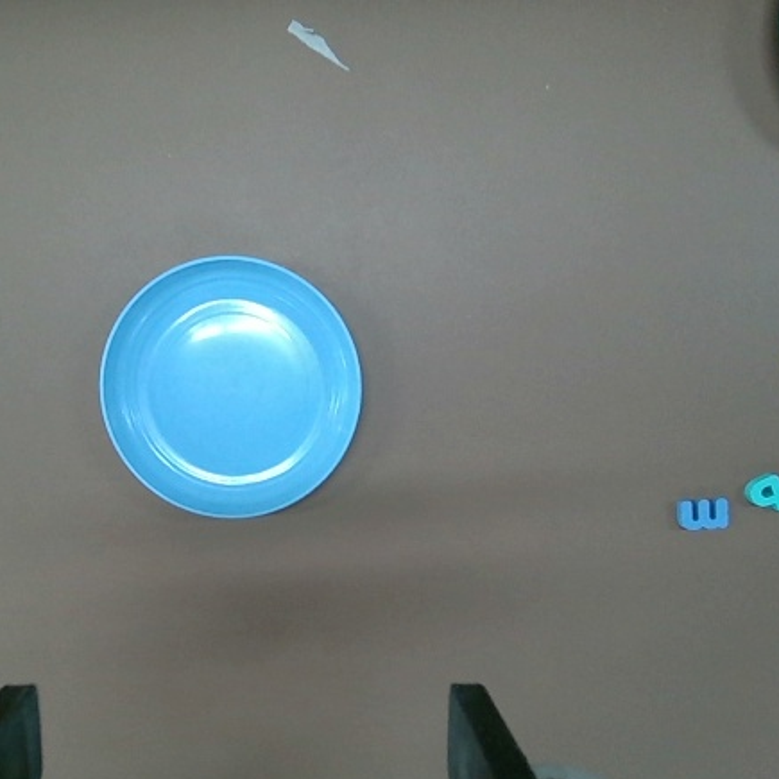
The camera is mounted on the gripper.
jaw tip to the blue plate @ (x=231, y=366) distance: 15.5 inches
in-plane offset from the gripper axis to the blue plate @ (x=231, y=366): left: 1.4 inches; up: 3.3 inches
